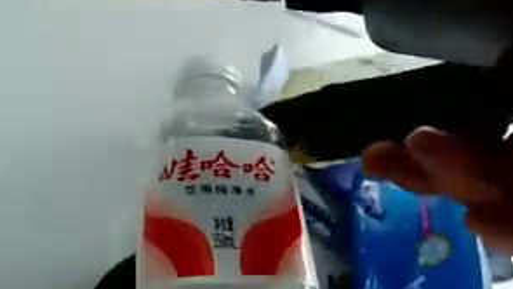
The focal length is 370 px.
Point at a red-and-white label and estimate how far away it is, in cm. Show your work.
Position in the image: (223, 218)
Edge pixels: (146, 207), (301, 212)
Apparent span = √((301 - 146)² + (212 - 207)²) = 155 px
Actual span ≈ 4.5 cm
Distance from the camera = focal length · actual span / apparent span = 370 · 4.5 / 155 = 10.7 cm
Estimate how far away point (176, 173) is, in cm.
10.8
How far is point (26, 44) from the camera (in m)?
0.215
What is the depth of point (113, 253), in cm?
14.8
